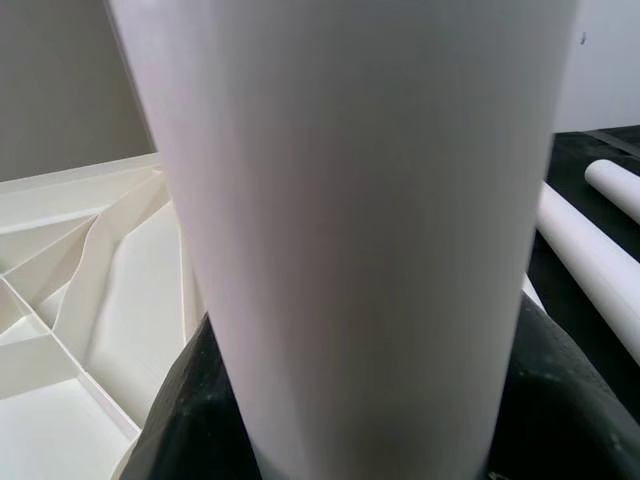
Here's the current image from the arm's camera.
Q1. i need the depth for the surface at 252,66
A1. 40 mm.

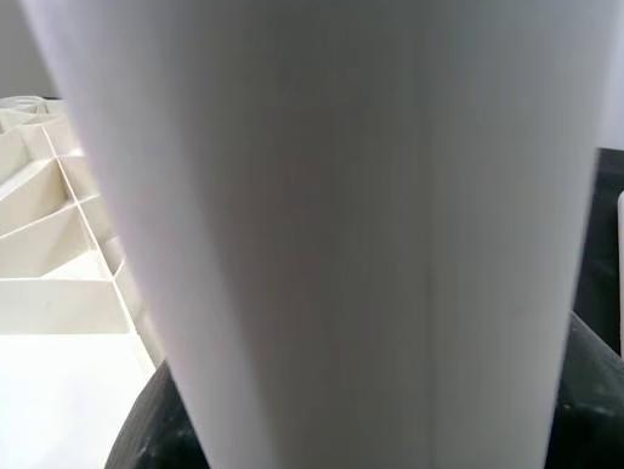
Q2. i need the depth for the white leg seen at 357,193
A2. 45 mm.

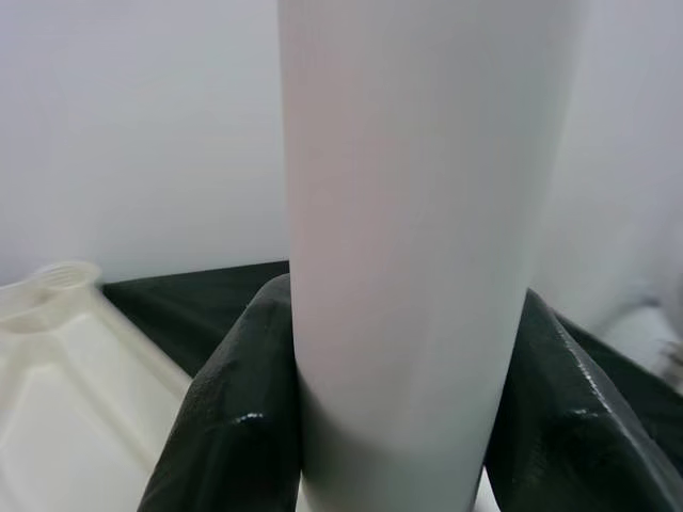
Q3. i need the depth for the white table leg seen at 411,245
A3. 53 mm.

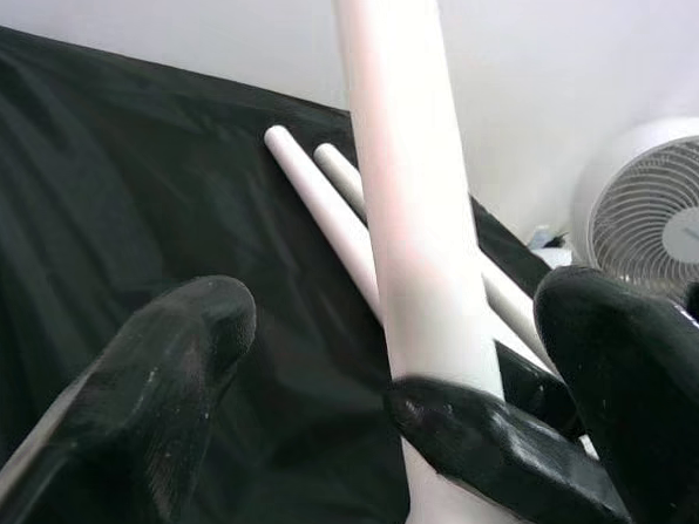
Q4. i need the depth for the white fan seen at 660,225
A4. 651 mm.

